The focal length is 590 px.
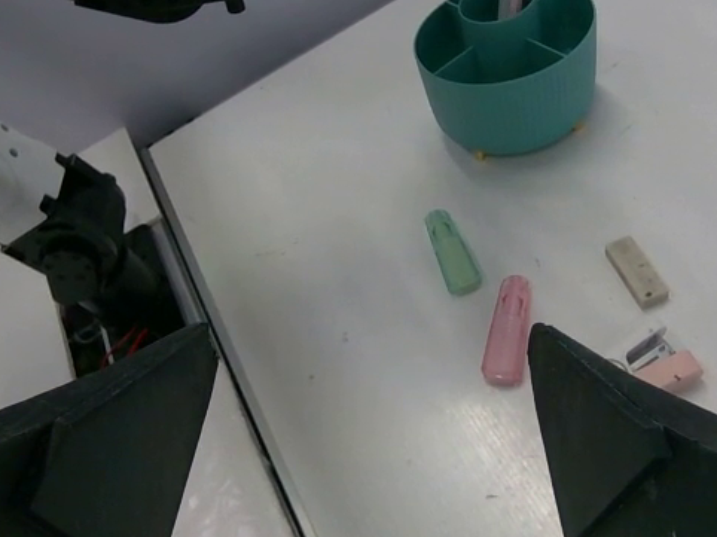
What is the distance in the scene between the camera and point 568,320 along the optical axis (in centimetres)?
40.6

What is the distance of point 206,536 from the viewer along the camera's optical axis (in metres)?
0.40

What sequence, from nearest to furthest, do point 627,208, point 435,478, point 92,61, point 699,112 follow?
point 435,478, point 627,208, point 699,112, point 92,61

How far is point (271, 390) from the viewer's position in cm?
45.8

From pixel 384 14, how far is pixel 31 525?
729 millimetres

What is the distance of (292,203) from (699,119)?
0.37 m

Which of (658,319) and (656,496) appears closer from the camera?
(656,496)

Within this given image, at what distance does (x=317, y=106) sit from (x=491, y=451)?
428 millimetres

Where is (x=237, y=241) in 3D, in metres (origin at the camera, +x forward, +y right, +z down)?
(0.567, -0.115, -0.026)

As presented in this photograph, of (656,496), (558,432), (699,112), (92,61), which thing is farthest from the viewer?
(92,61)

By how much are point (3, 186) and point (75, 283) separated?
0.290 feet

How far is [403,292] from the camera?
0.47 metres

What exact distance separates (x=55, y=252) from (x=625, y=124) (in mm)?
467

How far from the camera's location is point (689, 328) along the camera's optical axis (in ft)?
1.23

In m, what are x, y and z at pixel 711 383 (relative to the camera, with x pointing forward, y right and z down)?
(0.350, 0.220, 0.072)

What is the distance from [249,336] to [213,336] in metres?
0.04

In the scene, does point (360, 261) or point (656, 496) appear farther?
point (360, 261)

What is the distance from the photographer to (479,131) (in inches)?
18.87

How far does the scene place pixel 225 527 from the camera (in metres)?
0.40

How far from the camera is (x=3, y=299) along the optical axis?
2.067ft

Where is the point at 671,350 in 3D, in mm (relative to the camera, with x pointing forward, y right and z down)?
(361, 200, 52)

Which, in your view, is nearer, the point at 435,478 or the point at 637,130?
the point at 435,478

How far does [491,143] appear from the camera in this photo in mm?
486
